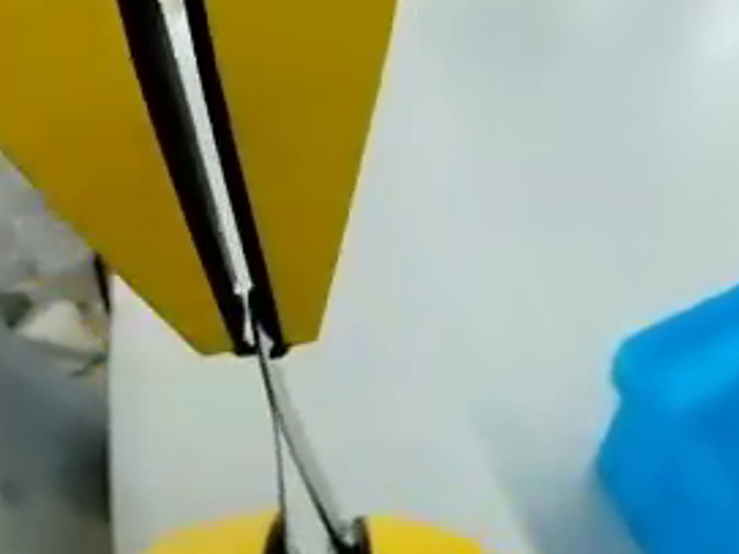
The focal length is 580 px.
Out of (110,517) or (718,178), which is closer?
(110,517)

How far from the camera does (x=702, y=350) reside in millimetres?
160

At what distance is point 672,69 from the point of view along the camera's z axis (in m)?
0.40

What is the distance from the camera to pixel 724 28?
1.590ft

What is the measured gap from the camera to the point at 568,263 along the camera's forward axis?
25.0cm

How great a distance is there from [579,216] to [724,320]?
0.410 feet

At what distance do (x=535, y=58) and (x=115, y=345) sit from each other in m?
0.37

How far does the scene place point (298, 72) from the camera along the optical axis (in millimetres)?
52

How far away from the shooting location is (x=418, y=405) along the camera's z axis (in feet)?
0.66

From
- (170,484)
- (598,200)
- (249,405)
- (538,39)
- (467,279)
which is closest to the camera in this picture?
(170,484)

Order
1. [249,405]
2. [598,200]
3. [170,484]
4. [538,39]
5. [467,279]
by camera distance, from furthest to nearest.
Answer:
[538,39]
[598,200]
[467,279]
[249,405]
[170,484]

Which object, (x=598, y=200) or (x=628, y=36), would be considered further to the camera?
(x=628, y=36)

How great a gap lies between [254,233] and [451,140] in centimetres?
29.0

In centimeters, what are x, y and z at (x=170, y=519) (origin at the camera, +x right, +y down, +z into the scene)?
(-6.3, 8.1, 17.0)

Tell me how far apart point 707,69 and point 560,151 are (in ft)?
0.72

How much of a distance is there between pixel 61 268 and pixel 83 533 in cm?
67.5

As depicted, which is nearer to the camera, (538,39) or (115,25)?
(115,25)

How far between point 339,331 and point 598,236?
133mm

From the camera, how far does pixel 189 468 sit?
7.28 inches

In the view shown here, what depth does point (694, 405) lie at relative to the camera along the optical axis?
18.4cm

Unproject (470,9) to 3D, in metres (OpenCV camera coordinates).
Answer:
(0.103, -0.258, 0.515)

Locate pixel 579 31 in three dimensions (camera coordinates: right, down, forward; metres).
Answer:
(0.196, -0.217, 0.467)

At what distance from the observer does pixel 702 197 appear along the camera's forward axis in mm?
279
